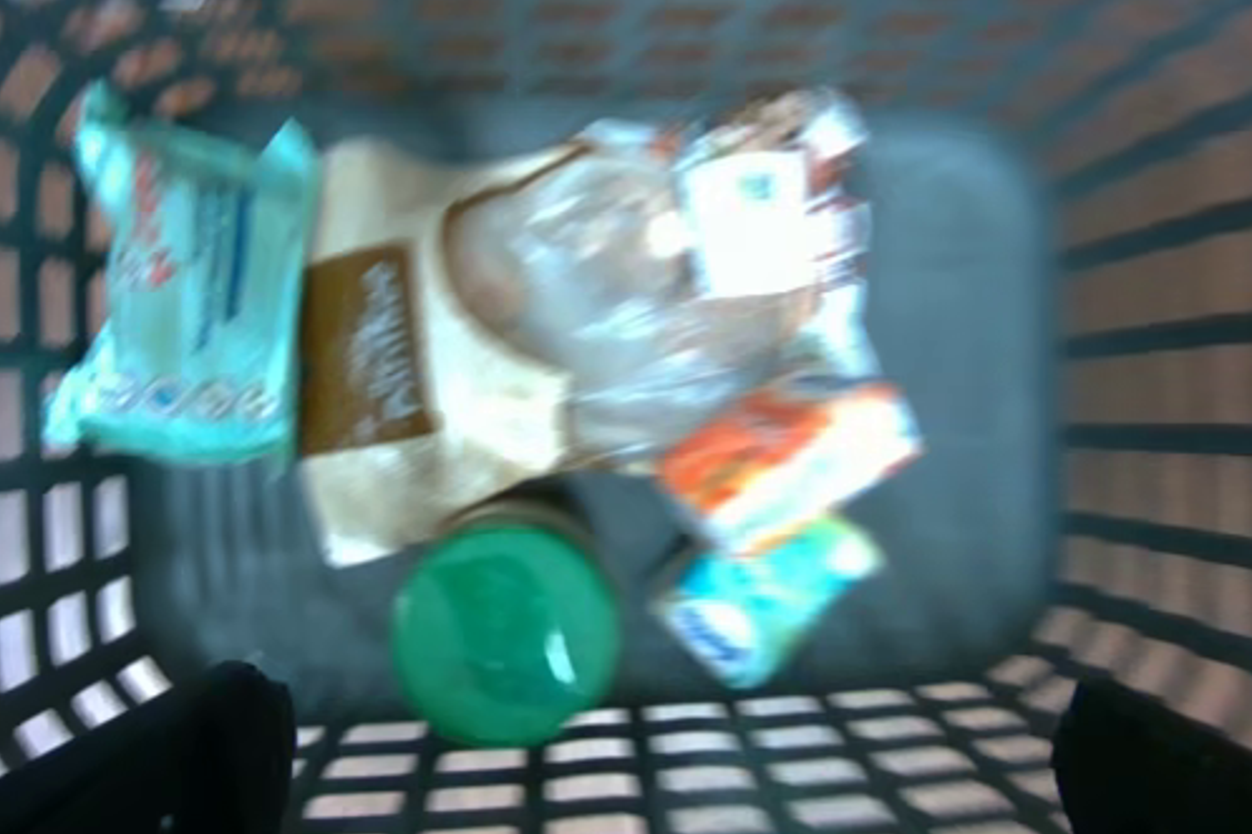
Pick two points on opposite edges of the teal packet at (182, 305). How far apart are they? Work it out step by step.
Actual size ~ 10.8 cm
Edges: (166, 459), (201, 135)
Size in the image = sqrt((201 - 166)**2 + (459 - 135)**2) = 326 px
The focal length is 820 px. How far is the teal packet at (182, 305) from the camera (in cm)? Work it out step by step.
Depth = focal length * actual size / size in the image = 820 * 10.8 / 326 = 27.2 cm
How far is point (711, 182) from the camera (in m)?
0.296
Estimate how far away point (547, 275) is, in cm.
29.5
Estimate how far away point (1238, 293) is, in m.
0.250
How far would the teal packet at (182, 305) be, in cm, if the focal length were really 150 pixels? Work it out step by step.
Depth = focal length * actual size / size in the image = 150 * 10.8 / 326 = 5.0 cm
